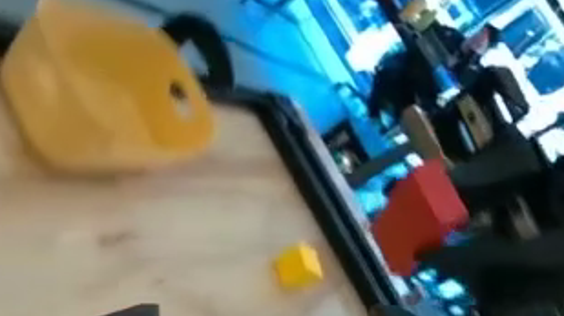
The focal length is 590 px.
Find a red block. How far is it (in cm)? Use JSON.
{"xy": [422, 214], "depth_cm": 26.7}
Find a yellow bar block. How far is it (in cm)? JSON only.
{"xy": [298, 263], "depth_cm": 53.9}
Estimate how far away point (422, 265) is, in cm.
28.2
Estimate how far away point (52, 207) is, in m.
0.36
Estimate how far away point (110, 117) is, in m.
0.46
